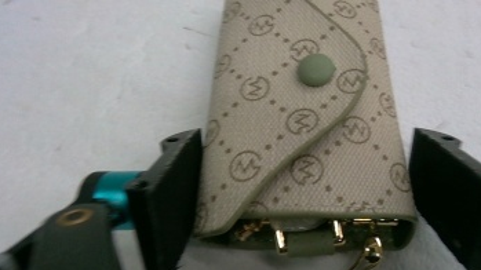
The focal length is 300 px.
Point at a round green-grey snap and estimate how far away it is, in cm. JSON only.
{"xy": [316, 69], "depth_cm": 8.0}
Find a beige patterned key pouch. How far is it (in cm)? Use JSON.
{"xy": [305, 185], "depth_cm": 7.6}
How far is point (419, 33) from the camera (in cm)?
13.6
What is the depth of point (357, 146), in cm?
8.1
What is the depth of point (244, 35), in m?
0.094
